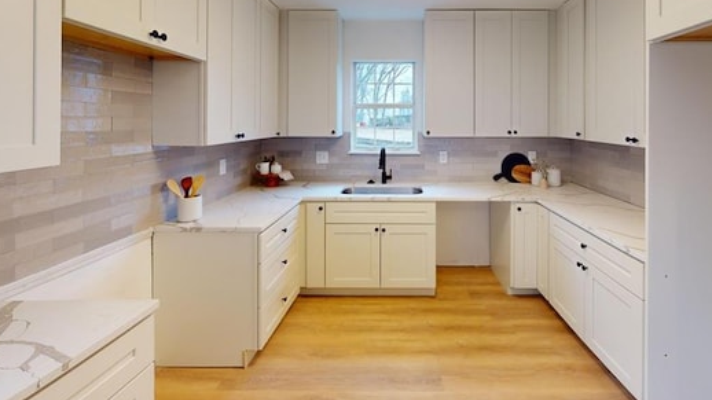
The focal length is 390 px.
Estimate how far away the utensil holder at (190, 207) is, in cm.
224.6
